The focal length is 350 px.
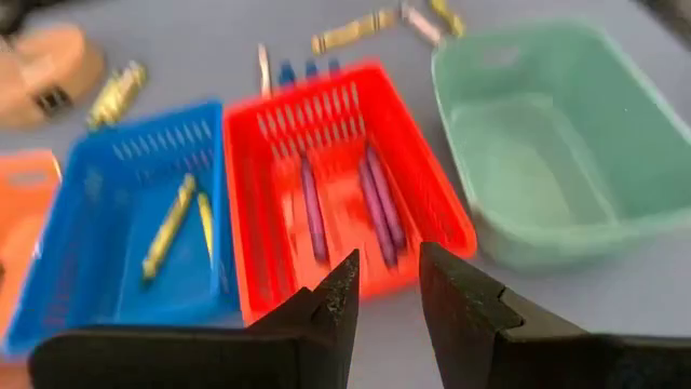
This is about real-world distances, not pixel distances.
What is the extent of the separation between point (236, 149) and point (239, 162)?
1.0 cm

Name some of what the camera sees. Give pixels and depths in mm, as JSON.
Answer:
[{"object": "green tray", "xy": [540, 152], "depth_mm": 238}]

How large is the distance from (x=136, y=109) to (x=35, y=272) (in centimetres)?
21.2

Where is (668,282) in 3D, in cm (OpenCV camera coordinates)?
(17.2, 4.5, 18.6)

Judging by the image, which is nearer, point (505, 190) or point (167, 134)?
point (505, 190)

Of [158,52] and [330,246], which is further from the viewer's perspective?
[158,52]

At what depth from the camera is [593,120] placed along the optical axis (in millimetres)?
221

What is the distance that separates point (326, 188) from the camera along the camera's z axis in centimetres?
25.5

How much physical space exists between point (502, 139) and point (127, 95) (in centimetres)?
36.5

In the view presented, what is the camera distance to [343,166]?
0.262 meters

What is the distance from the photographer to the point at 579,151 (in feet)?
0.756

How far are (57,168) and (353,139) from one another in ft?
0.676

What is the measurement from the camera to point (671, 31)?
282 mm

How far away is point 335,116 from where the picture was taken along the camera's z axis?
258 millimetres

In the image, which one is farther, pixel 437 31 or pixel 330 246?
pixel 437 31

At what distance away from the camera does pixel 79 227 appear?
22.7 cm

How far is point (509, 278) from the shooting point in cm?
20.2

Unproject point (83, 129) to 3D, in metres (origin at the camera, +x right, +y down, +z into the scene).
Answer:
(-0.269, -0.070, 0.351)
